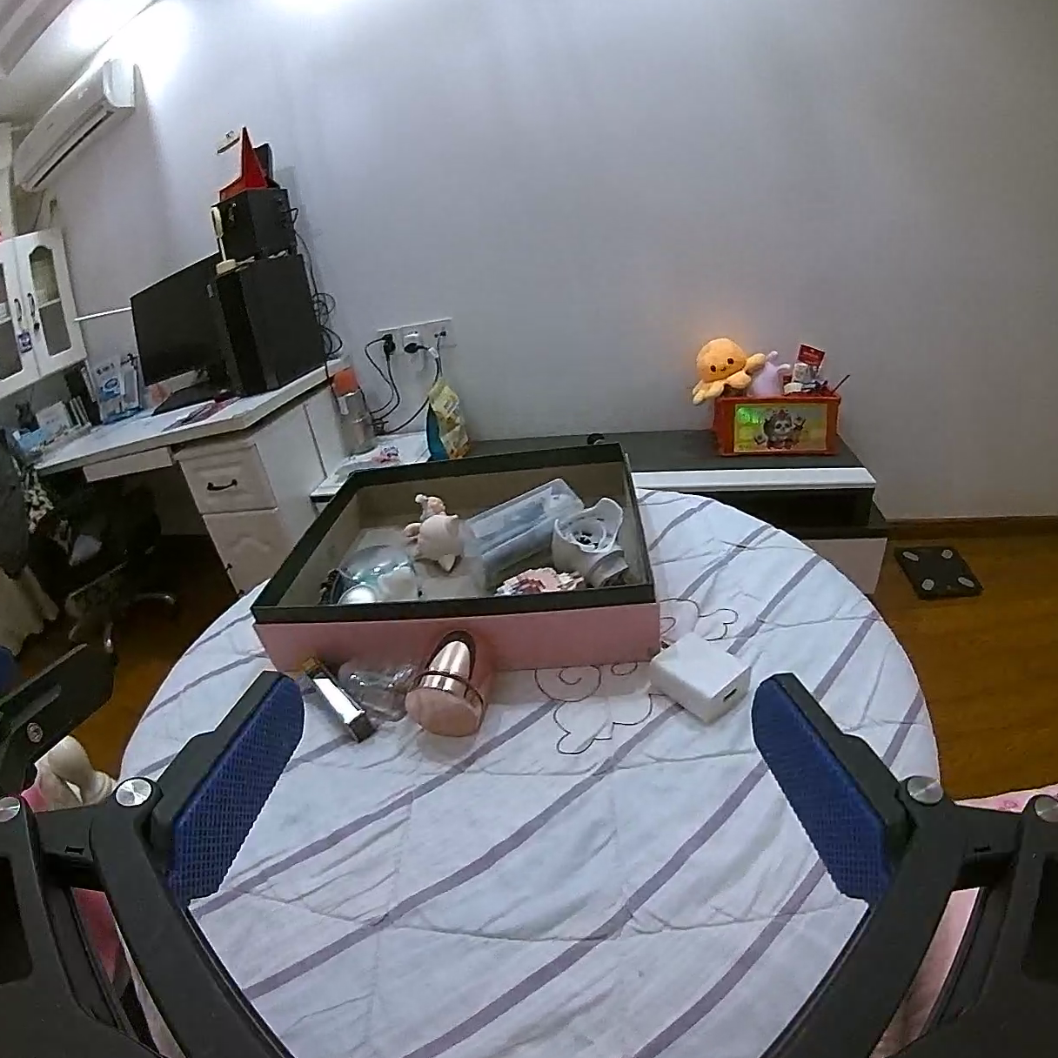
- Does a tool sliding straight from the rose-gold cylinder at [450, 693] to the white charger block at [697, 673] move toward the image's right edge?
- yes
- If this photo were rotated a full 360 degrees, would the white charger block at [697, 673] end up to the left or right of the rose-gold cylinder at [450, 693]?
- right
